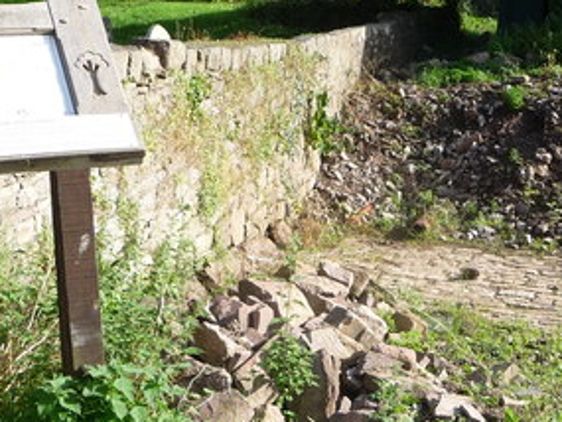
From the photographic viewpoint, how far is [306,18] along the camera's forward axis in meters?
17.6

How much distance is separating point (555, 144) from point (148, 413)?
8.42 meters

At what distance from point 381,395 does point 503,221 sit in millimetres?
5888

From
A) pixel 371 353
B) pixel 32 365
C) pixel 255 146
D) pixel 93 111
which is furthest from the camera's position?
pixel 255 146

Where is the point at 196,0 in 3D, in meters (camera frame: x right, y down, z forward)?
(-1.77, -4.46, 21.91)

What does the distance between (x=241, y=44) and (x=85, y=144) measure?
611 centimetres

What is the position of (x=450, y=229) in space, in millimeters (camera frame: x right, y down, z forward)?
(1821, 199, 10621)

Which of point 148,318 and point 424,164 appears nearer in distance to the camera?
point 148,318

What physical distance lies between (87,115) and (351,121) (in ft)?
28.0

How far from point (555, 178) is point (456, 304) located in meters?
3.59

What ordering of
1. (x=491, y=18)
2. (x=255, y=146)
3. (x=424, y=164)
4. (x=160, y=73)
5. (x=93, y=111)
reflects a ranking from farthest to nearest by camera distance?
(x=491, y=18)
(x=424, y=164)
(x=255, y=146)
(x=160, y=73)
(x=93, y=111)

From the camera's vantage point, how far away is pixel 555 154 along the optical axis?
37.3ft

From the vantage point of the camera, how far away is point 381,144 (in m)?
11.8

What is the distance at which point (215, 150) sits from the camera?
845cm

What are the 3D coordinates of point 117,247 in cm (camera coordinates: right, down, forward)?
(-108, 25, 685)

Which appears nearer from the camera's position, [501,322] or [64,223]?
[64,223]

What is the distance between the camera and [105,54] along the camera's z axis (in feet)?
12.7

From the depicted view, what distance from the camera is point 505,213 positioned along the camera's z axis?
10.8m

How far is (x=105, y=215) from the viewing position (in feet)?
21.6

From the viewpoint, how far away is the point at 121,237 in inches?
271

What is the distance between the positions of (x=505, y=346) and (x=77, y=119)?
14.4 feet

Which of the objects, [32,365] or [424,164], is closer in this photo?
[32,365]

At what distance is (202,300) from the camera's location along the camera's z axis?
23.4ft
